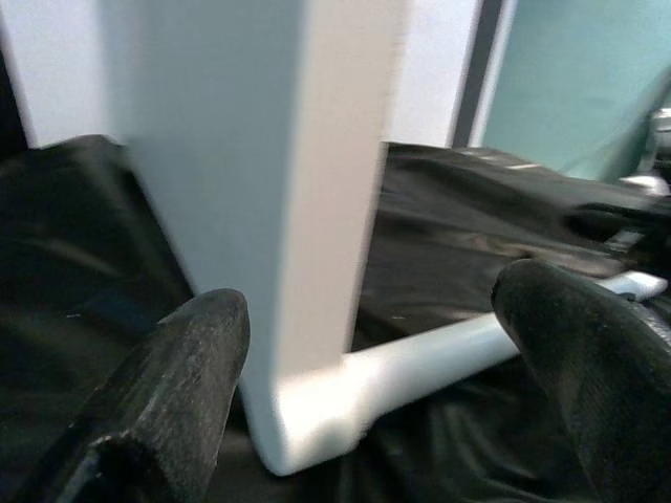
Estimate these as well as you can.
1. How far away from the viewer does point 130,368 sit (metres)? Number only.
0.066
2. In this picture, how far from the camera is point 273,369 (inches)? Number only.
7.8
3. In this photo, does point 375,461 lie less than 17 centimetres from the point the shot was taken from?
No
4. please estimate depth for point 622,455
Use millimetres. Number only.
65
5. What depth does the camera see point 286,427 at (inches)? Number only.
7.6
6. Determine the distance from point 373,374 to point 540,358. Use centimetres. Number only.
15.1
